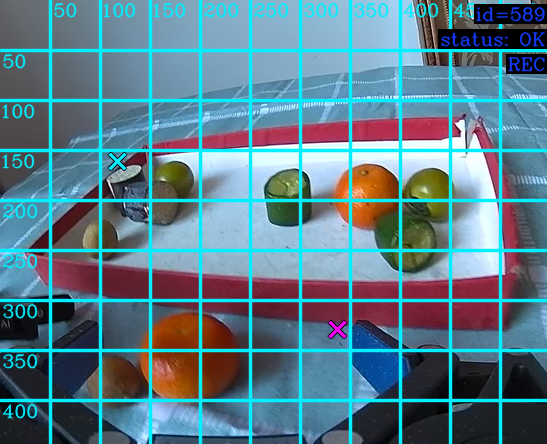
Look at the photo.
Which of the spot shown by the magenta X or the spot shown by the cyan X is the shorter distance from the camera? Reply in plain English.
The spot shown by the magenta X is nearer.

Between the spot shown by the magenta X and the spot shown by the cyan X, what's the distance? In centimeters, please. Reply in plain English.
I get 39.3 centimeters.

